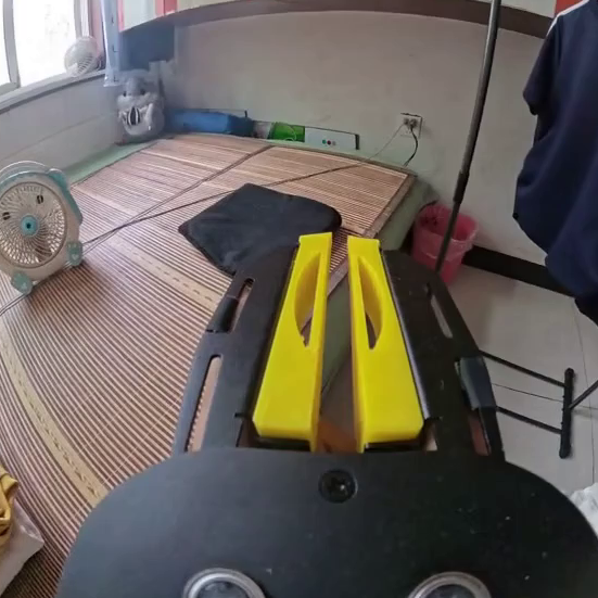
In this picture, how far from the camera is the surface at (x=380, y=88)? Use a full sentence. -> The distance from the camera to the surface at (x=380, y=88) is 1.035 meters.
How far does the camera sit from the surface at (x=157, y=73)? Use a full sentence. -> The distance between the lens and the surface at (x=157, y=73) is 1.355 meters.
Say which is more distant from the camera: the surface at (x=87, y=289) or the surface at (x=243, y=149). Use a full sentence. -> Checking the surface at (x=87, y=289) against the surface at (x=243, y=149), the farther from the camera turns out to be the surface at (x=243, y=149).
Quick one: depth of the surface at (x=191, y=339)? Use a full sentence. -> From the viewpoint of this photo, the surface at (x=191, y=339) is 0.553 meters away.
Tell me the distance from the camera to the surface at (x=97, y=364). Use a full sentence. -> The camera sees the surface at (x=97, y=364) at a depth of 0.507 meters.
Is distance camera to the surface at (x=419, y=407) smaller than 0.03 meters? (yes/no) -> No.
